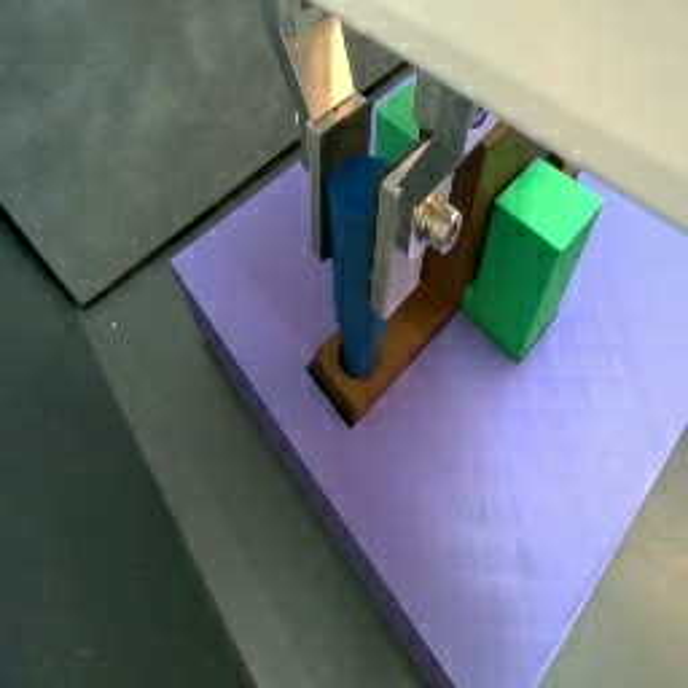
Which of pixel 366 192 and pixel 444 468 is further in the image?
pixel 444 468

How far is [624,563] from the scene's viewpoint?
0.205 m

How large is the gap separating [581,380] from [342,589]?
0.136 metres

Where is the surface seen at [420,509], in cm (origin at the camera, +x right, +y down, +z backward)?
(3.4, 5.0, -17.1)

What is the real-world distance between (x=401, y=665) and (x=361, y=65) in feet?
1.193

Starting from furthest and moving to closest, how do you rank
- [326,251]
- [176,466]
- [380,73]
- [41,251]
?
1. [380,73]
2. [41,251]
3. [176,466]
4. [326,251]

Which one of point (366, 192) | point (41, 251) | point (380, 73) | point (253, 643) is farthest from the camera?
point (380, 73)

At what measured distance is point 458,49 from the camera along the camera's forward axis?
68mm

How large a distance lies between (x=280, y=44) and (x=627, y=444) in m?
0.178

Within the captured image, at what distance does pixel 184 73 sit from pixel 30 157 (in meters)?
0.115

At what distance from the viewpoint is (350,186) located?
134 mm

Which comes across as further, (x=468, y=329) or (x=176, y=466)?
(x=176, y=466)

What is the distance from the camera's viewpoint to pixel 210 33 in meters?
0.326

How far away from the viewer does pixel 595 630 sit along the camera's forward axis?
0.193m

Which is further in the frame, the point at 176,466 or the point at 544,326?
the point at 176,466

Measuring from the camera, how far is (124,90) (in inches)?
11.89

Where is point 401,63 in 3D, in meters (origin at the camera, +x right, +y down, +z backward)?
(0.066, -0.214, -0.419)

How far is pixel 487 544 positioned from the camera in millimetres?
163

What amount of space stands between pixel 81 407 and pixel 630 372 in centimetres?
27.3

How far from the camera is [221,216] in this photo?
1.106ft

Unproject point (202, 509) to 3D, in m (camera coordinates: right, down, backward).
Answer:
(-0.074, 0.067, -0.232)

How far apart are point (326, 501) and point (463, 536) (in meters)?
0.057

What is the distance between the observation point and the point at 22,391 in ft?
0.620
